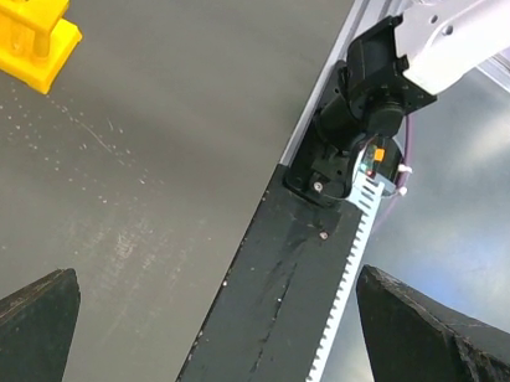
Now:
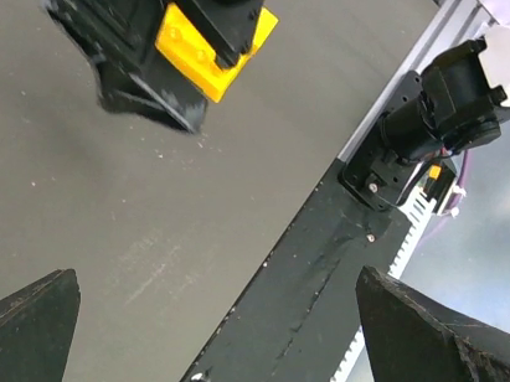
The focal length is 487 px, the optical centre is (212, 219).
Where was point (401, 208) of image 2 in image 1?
[350, 199]
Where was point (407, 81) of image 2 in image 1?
[337, 71]
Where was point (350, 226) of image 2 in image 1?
[302, 228]
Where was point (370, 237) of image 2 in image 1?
[323, 235]
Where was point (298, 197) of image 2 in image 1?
[247, 211]
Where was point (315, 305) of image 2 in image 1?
[280, 312]
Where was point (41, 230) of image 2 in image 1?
hidden
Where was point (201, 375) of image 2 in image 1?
out of view
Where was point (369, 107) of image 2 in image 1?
[303, 105]
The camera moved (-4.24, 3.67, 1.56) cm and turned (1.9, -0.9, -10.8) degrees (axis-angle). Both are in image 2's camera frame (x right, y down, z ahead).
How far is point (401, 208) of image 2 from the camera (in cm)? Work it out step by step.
Match in image 1: (350, 199)
Lens distortion: small
Corrected for the turn = (350, 199) rotated by (-1.9, 0.9, 10.8) degrees = (358, 242)
Parallax in x = 358 - 401 = -43 px
Pixels from centre = 358 - 212 = 146 px
Depth = (focal length × move right - pixels from centre × move ahead) / parallax = (487 × (-4.24) - 146 × 1.56) / (-43) = (-2064.88 - 227.76) / (-43) = -2292.64 / (-43) = 53.3 cm
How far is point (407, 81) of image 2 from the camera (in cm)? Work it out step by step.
Match in image 1: (337, 71)
Lens distortion: small
Corrected for the turn = (337, 71) rotated by (-1.9, 0.9, 10.8) degrees = (368, 114)
Parallax in x = 368 - 407 = -39 px
Pixels from centre = 368 - 212 = 156 px
Depth = (focal length × move right - pixels from centre × move ahead) / parallax = (487 × (-4.24) - 156 × 1.56) / (-39) = (-2064.88 - 243.36) / (-39) = -2308.24 / (-39) = 59.2 cm
